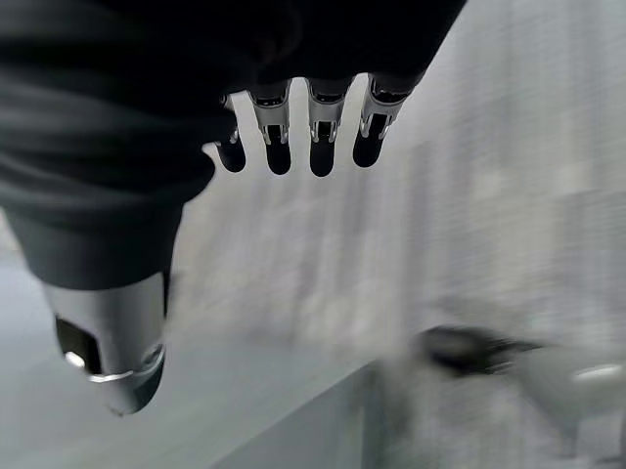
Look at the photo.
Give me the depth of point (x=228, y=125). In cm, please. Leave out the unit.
6.9

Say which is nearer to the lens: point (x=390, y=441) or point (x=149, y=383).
point (x=149, y=383)

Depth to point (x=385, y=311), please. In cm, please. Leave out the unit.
56.0

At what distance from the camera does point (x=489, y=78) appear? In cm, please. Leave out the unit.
58.8

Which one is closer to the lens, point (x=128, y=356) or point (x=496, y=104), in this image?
point (x=128, y=356)

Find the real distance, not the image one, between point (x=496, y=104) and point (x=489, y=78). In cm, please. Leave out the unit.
5.8

